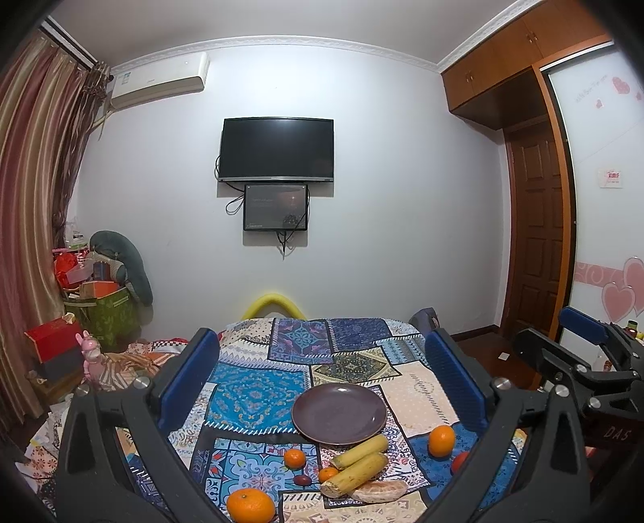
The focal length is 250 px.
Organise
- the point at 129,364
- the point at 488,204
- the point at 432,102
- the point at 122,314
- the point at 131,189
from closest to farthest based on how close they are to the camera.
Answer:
the point at 129,364
the point at 122,314
the point at 131,189
the point at 432,102
the point at 488,204

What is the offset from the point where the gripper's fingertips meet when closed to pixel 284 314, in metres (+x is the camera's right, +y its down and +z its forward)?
(-0.254, 0.330, 1.469)

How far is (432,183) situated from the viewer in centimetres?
169.8

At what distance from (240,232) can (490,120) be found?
2311mm

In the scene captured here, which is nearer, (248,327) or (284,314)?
(248,327)

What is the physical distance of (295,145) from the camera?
56.75 inches

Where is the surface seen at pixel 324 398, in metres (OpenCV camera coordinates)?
(0.003, 0.314, 0.497)

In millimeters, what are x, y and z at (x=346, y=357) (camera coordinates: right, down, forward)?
(72, 306, 731)

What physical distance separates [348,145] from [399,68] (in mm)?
939

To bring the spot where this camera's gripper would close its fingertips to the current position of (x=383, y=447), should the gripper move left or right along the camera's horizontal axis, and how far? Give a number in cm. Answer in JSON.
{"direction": "right", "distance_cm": 10.5}

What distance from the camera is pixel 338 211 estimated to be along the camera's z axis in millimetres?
1602

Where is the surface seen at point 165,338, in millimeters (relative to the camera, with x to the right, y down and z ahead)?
(-1152, 579, 1478)

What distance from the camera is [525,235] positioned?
1634 mm

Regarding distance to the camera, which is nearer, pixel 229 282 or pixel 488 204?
pixel 229 282

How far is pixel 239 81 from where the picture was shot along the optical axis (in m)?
1.37

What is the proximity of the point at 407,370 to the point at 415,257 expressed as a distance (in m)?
1.24

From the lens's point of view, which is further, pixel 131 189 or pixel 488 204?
pixel 488 204

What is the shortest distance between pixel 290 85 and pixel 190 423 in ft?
6.23

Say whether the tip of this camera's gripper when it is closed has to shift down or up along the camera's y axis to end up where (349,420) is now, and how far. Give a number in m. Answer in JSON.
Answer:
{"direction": "down", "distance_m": 0.297}

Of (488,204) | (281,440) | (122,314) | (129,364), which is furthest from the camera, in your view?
(488,204)

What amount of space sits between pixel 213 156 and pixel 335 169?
0.82 meters

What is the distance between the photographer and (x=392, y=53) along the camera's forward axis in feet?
4.84

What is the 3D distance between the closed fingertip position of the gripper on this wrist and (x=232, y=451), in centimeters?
39.2

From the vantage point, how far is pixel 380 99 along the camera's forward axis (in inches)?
61.25

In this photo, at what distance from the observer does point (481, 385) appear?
68 mm

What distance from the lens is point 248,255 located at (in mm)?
1536

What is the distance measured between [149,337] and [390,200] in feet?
6.69
